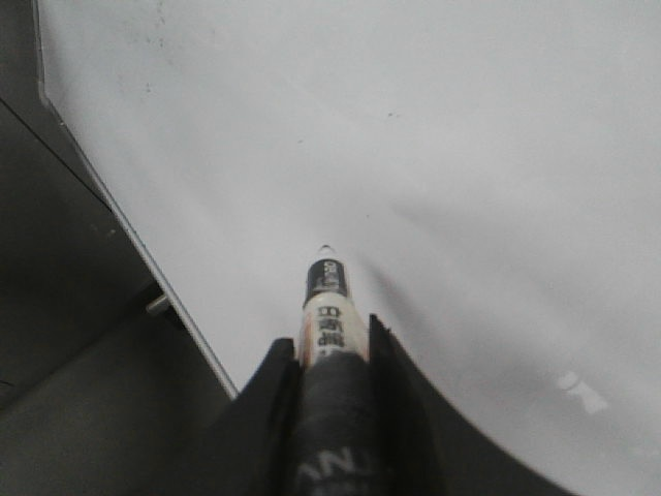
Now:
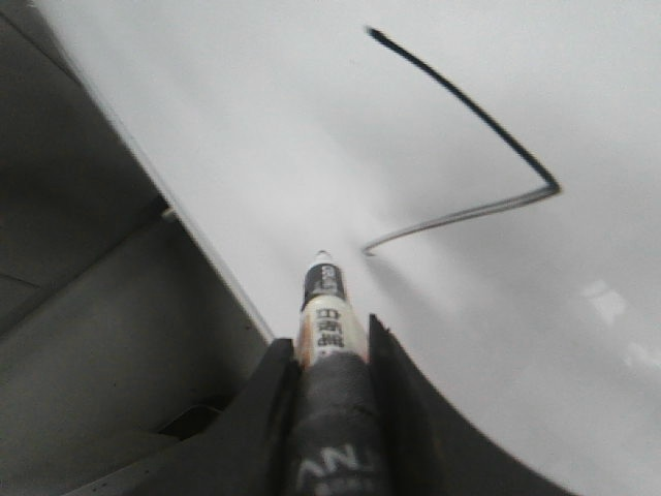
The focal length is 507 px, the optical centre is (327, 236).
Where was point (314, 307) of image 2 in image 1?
moved
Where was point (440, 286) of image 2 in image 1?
hidden
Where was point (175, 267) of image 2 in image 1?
[153, 362]
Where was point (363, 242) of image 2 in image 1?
hidden
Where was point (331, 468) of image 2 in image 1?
on the gripper
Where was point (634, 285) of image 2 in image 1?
[578, 398]
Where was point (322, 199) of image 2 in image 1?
hidden
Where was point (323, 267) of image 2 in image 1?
moved
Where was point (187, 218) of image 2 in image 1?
[188, 322]
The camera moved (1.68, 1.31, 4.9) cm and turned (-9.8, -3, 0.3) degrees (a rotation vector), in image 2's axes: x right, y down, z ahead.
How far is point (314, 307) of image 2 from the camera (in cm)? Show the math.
Match in image 1: it moved, so can't triangulate
Depth by eye ~ 12.8 cm
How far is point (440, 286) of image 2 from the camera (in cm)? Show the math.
Match in image 1: hidden, so can't triangulate
Depth by eye ~ 21.9 cm
